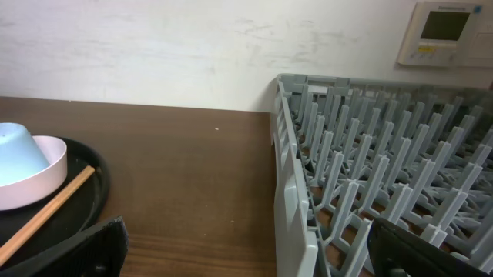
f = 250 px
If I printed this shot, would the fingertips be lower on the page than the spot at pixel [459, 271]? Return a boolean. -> False
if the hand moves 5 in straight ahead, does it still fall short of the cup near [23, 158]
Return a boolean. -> True
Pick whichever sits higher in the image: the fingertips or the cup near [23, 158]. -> The cup near [23, 158]
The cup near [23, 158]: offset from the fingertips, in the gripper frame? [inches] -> left 10.6, down 3.0, forward 7.4
